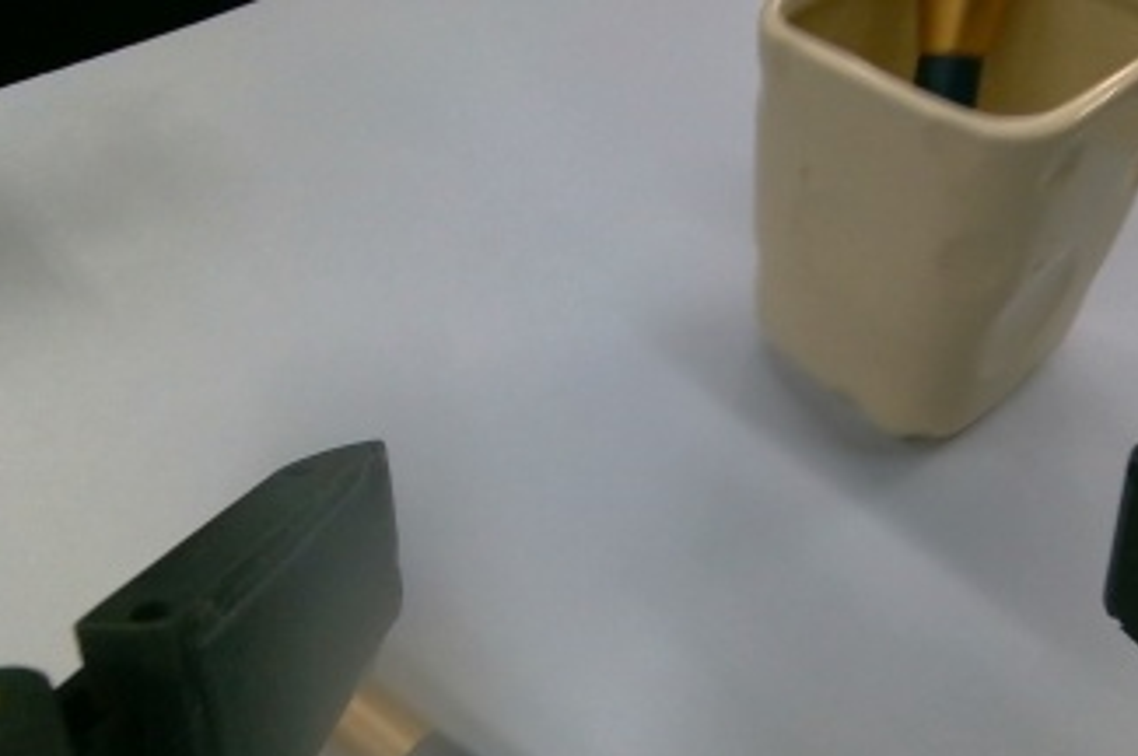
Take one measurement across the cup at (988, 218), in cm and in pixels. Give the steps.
True size: about 9.3 cm
Endpoints: (758, 218), (1122, 218)
Size in the image = 1122 - 758 = 364 px
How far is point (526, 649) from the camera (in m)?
0.200
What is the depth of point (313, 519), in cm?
7.3
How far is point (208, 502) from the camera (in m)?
0.235
